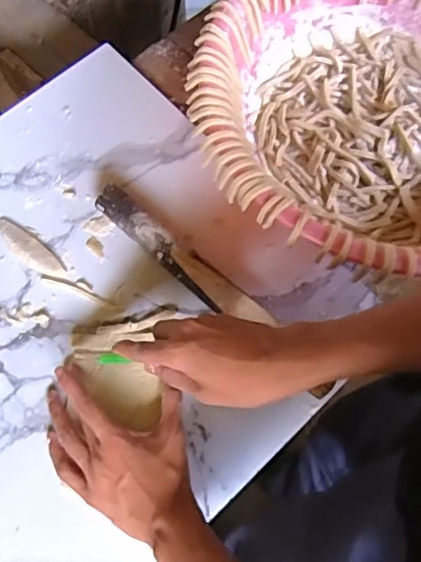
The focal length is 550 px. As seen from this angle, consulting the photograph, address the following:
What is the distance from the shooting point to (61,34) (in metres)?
0.949

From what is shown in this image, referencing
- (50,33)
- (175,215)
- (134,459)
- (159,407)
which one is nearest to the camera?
(134,459)

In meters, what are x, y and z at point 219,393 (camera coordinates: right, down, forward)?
(0.006, 0.089, 0.464)

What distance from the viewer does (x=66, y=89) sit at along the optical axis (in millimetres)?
663

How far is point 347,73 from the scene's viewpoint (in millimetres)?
684

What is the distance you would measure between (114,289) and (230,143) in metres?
0.200

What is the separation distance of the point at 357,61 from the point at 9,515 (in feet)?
2.117

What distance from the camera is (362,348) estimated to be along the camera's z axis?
0.423 metres

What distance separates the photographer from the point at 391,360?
417 millimetres

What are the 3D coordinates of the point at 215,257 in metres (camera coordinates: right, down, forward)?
(0.004, -0.029, 0.618)

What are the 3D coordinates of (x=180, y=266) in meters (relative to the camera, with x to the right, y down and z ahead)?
(-0.032, -0.016, 0.571)

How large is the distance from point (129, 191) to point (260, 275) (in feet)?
0.575

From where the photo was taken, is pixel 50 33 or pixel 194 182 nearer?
pixel 194 182

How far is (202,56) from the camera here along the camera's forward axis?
563 millimetres

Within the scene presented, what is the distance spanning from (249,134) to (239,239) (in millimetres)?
137

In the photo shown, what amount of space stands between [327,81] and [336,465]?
0.663 meters

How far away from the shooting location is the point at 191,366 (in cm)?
46.2

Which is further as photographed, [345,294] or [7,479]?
[345,294]

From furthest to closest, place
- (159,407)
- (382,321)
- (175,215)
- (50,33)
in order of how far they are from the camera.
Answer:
(50,33)
(175,215)
(159,407)
(382,321)

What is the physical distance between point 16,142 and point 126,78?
0.164 metres

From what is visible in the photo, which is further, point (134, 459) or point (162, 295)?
point (162, 295)

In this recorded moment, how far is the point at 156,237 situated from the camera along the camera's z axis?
1.881 feet

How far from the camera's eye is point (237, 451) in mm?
560
